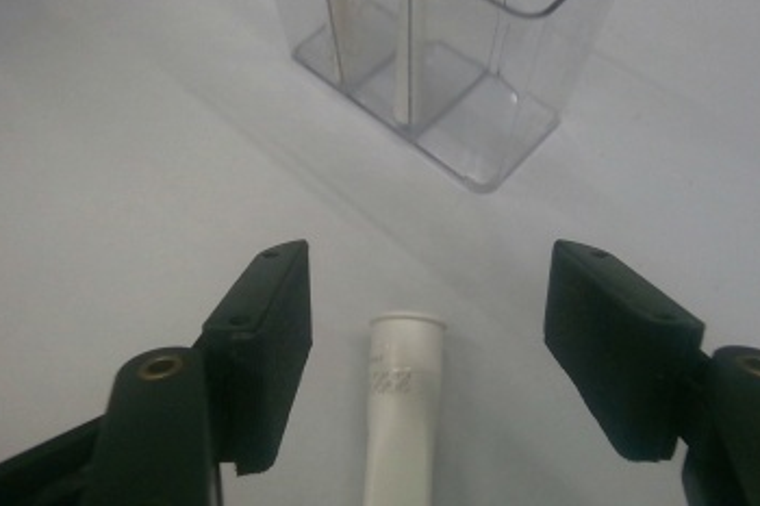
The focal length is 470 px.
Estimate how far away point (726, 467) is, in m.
0.05
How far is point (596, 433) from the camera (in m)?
0.16
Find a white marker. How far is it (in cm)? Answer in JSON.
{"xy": [404, 418], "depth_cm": 14.0}
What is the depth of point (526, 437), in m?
0.16
